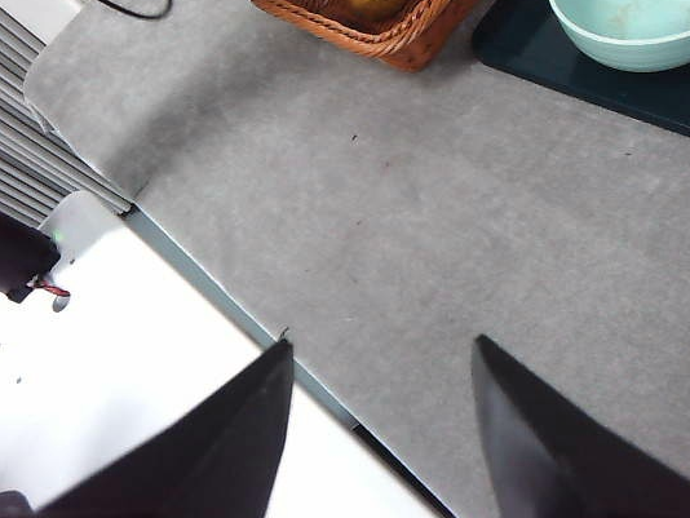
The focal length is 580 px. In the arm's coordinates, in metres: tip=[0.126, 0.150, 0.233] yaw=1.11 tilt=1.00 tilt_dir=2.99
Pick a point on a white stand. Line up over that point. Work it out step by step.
White stand: at (113, 336)
Where the gripper would land: (567, 488)
Error right in the image: about -0.325 m
Error up in the image: about 0.121 m
Image right, in the arm's axes = (cos(yaw), sin(yaw)) = (cos(1.11), sin(1.11)) = (0.445, 0.896)
Image up, in the arm's axes = (-sin(yaw), cos(yaw)) = (-0.896, 0.445)
Move = error right * image right + error up * image up = -0.325 * (0.445, 0.896) + 0.121 * (-0.896, 0.445) = (-0.253, -0.237) m
Target = tip + move = (0.126, 0.150) + (-0.253, -0.237) = (-0.127, -0.087) m
Distance to move = sqrt((-0.253)^2 + (-0.237)^2) = 0.347 m
Already lined up (within 0.02 m)? 0.347 >= 0.02, so no
